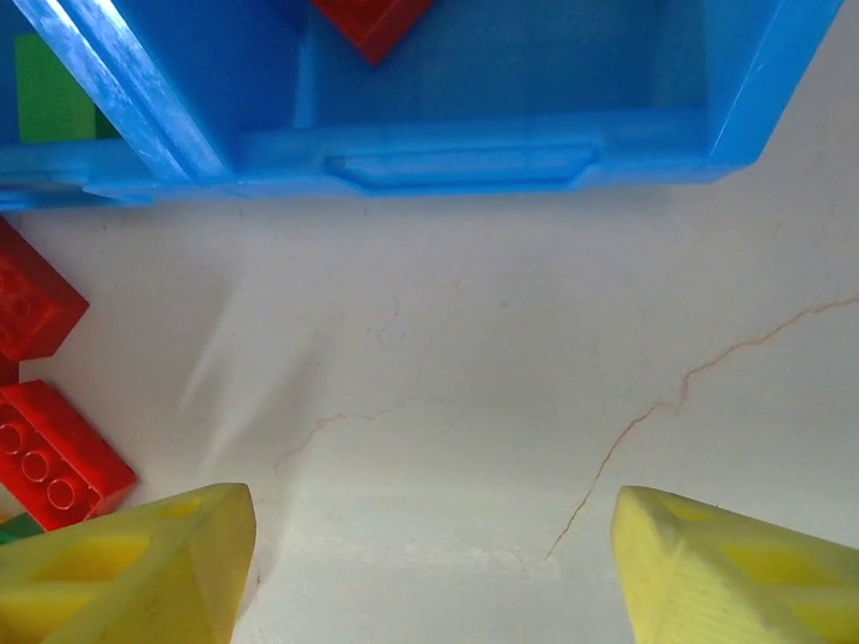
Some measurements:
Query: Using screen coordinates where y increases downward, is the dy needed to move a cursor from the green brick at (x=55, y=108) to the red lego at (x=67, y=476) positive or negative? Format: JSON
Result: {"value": "positive"}
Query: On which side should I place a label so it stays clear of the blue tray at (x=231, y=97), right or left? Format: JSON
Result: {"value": "right"}
